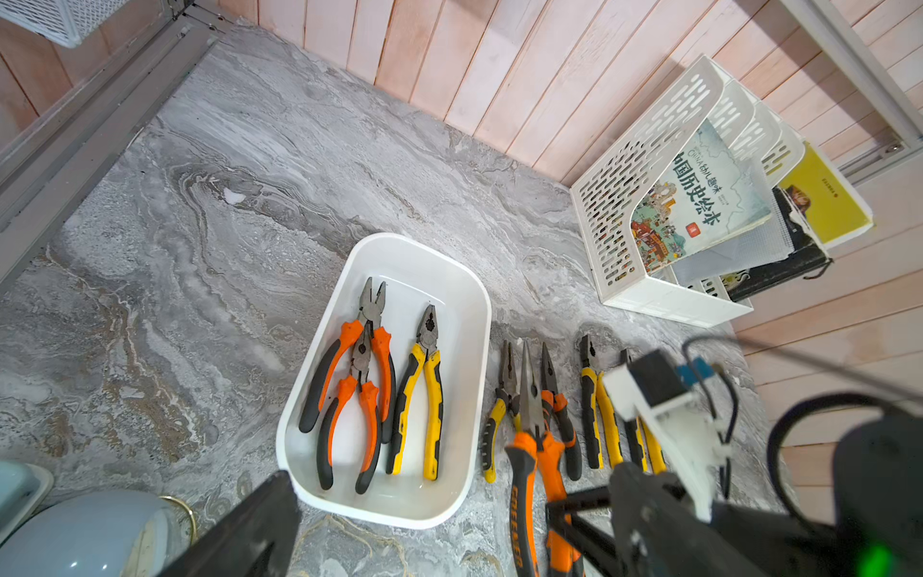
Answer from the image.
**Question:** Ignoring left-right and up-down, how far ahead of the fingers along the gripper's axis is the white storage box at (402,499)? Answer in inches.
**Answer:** Estimated 5.1 inches.

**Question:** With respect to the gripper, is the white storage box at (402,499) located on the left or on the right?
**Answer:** Going by the photo, left.

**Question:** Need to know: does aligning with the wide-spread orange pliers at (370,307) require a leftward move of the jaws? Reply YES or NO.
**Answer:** YES.

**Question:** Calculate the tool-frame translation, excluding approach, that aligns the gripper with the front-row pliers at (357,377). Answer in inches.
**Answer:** Aligning the claw with the front-row pliers at (357,377) in the tool frame takes 3.9 inches left and 5.2 inches down.

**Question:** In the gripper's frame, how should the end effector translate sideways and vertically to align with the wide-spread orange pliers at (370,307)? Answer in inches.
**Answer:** Move 3.7 inches left and 3.5 inches down.

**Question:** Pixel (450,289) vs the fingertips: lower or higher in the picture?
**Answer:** In the picture, pixel (450,289) appears higher than the fingertips.

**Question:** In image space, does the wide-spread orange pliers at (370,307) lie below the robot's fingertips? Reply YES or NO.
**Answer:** NO.

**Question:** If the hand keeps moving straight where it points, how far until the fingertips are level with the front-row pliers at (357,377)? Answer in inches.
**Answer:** Looks like 7.8 inches.

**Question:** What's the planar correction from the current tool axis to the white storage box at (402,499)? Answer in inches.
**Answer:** Move the gripper 1.9 inches left and 8.4 inches down.

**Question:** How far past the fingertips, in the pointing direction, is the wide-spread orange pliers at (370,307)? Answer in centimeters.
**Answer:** Looks like 25.6 centimeters.

